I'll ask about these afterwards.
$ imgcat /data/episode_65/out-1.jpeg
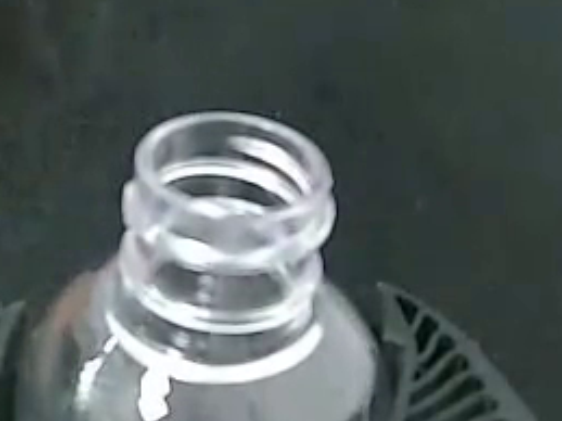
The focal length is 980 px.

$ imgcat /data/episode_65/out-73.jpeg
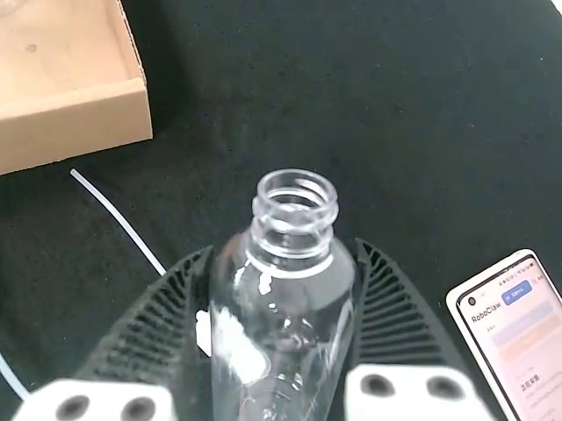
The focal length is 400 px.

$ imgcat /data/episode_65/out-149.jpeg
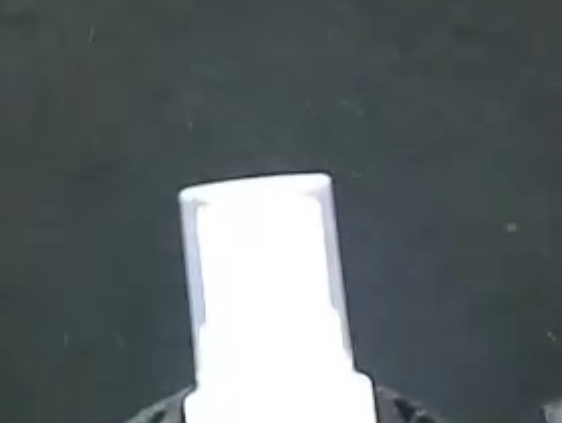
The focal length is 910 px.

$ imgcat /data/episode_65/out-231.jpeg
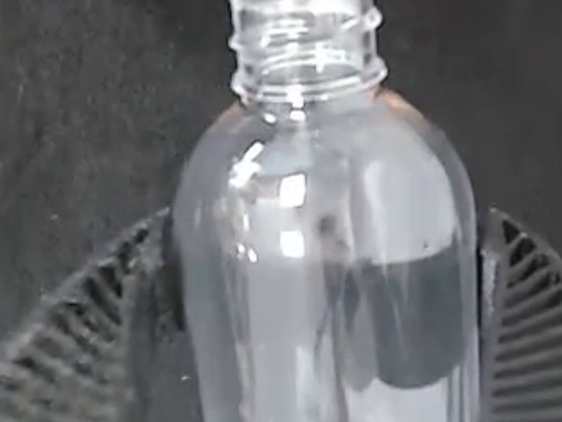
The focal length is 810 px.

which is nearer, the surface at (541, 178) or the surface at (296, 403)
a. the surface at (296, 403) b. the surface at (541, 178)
a
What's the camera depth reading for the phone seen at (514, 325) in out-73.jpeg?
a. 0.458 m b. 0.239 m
b
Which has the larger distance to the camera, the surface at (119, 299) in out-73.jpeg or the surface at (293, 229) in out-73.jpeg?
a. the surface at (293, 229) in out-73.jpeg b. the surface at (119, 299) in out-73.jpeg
b
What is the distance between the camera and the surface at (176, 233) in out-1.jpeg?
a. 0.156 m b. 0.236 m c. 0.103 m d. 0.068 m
c
